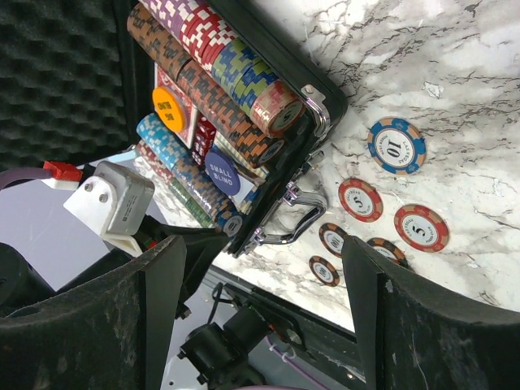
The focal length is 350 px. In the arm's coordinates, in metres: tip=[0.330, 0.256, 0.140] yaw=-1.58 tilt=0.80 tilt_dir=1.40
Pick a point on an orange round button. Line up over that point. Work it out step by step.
Orange round button: pixel (166, 103)
Where the gripper would land: (413, 129)
Error right in the image: about -0.234 m
Error up in the image: about -0.056 m, ignoring height (the point only appears above the landing spot because of the viewpoint)
Image right, in the arm's axes = (cos(yaw), sin(yaw)) = (cos(-1.58), sin(-1.58)) = (-0.009, -1.000)
Image up, in the arm's axes = (-sin(yaw), cos(yaw)) = (1.000, -0.009)
Move = error right * image right + error up * image up = -0.234 * (-0.009, -1.000) + (-0.056) * (1.000, -0.009) = (-0.054, 0.235) m
Target = tip + move = (0.330, 0.256) + (-0.054, 0.235) = (0.276, 0.491) m
Length of the move = sqrt((-0.054)^2 + 0.235^2) = 0.241 m
Lined up before moving (within 0.02 m)? 0.241 >= 0.02, so no
